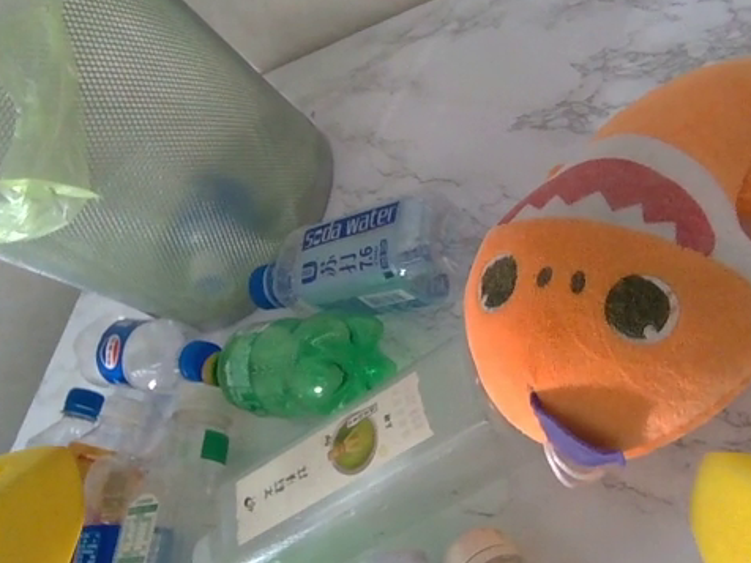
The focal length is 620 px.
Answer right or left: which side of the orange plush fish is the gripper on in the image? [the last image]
left
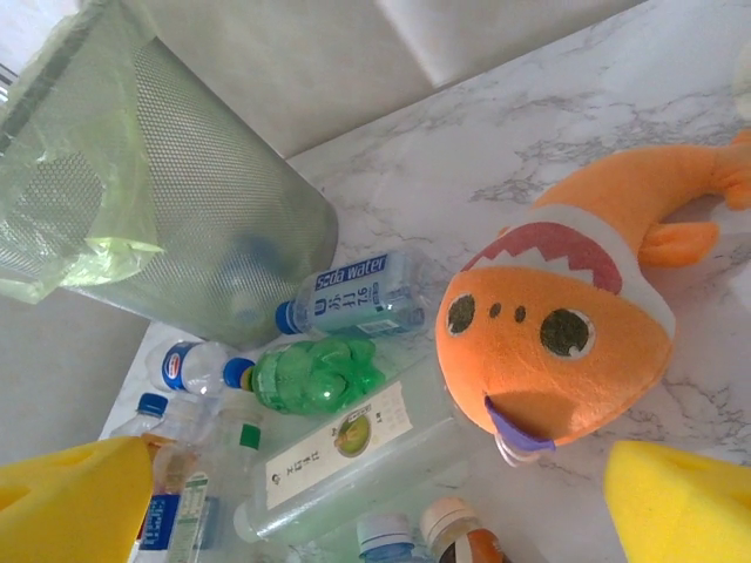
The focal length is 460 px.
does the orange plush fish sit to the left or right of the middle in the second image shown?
right
